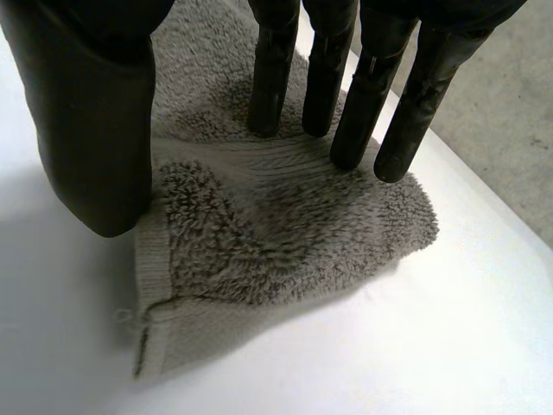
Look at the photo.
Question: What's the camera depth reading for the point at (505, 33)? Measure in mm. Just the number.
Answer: 582

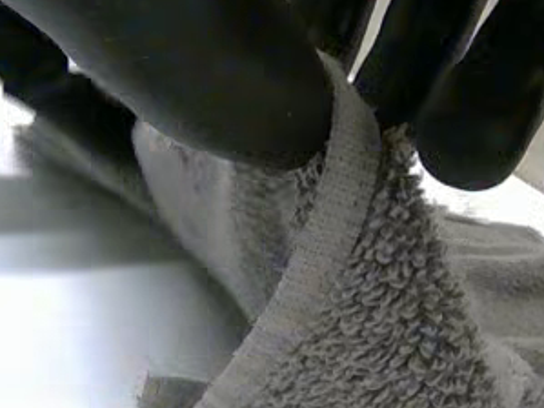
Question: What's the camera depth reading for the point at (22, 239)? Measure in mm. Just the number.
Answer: 383

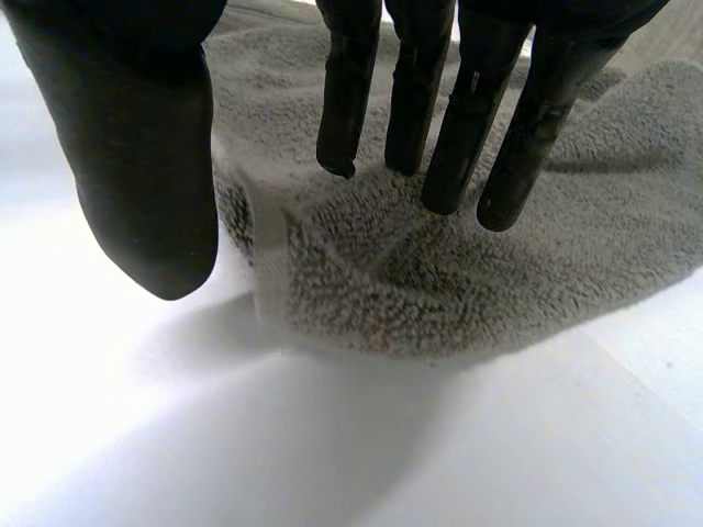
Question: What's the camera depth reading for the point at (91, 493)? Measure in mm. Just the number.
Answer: 120

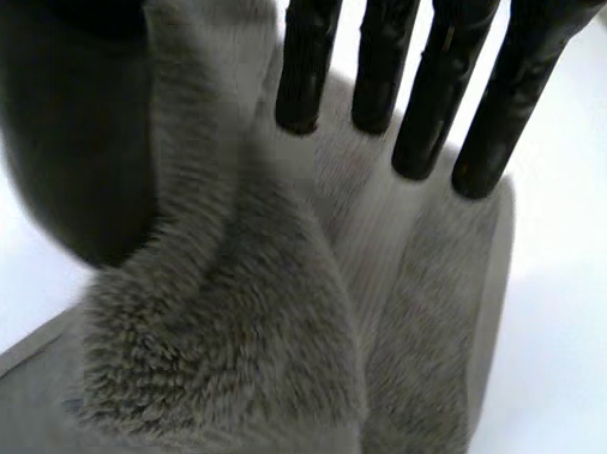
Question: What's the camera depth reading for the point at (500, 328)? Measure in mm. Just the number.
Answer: 276

